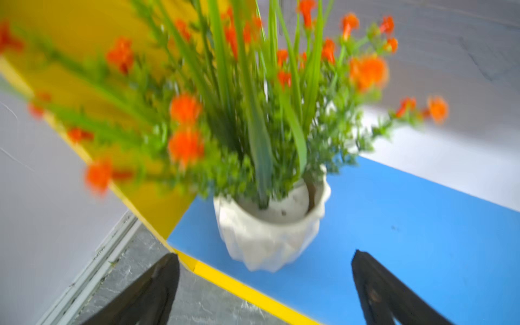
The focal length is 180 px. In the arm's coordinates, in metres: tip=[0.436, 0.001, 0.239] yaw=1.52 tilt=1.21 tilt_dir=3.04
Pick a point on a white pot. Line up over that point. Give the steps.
White pot: pixel (270, 239)
Where the gripper would land: (249, 292)
Offset right in the image ≈ 0.007 m
Offset up in the image ≈ 0.017 m
Image right, in the arm's axes = (cos(yaw), sin(yaw)) = (cos(1.52), sin(1.52)) = (0.051, 0.999)
Image up, in the arm's axes = (-sin(yaw), cos(yaw)) = (-0.999, 0.051)
Move = offset right · image right + offset up · image up = 0.007 · (0.051, 0.999) + 0.017 · (-0.999, 0.051) = (-0.017, 0.008) m
Goal = tip + move = (0.436, 0.001) + (-0.017, 0.008) = (0.419, 0.009) m
Distance to move = √((-0.017)² + 0.008²) = 0.019 m
Lined up already (within 0.02 m)? 0.019 < 0.02, so yes
